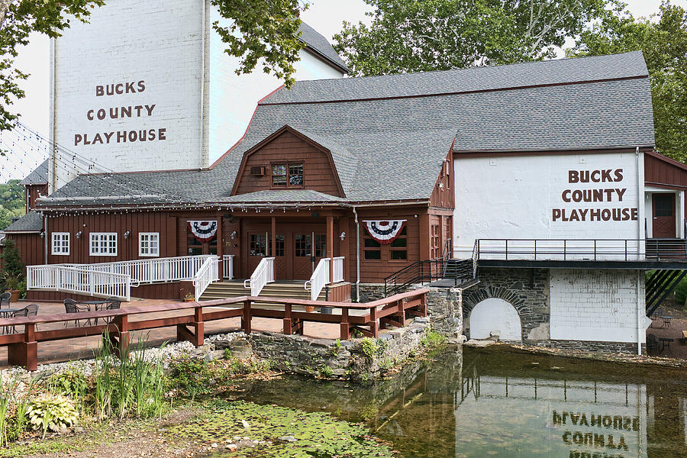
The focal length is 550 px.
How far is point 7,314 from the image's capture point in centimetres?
1274

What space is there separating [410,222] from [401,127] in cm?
580

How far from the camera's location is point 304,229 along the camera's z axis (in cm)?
1881

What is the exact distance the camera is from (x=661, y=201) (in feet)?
64.6

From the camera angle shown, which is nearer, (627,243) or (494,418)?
(494,418)

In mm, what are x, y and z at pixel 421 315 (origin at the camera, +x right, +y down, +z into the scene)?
(2109, 2336, 14820)

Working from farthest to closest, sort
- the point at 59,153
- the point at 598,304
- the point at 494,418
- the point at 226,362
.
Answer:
the point at 59,153
the point at 598,304
the point at 226,362
the point at 494,418

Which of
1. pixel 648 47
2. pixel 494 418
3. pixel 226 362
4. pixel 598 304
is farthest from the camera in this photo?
pixel 648 47

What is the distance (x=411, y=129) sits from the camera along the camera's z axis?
22.1 meters

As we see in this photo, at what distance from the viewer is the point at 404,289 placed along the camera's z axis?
16.7 meters

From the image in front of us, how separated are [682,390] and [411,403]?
6.19 m

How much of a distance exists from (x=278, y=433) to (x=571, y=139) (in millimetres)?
15460

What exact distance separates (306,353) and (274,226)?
6603 millimetres

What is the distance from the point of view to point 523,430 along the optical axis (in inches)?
345

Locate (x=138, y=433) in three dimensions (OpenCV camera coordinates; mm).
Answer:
(-2948, 2937, 7906)

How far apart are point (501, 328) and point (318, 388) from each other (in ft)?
33.9

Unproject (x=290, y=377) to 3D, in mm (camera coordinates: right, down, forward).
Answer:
(-1097, 3070, 11367)

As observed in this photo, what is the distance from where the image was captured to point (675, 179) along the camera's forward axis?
1853 cm

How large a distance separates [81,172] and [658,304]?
75.6 feet

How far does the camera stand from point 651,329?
2364 centimetres

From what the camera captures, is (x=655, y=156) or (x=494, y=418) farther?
(x=655, y=156)

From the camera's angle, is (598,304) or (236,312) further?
(598,304)

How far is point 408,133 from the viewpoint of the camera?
21.6 meters
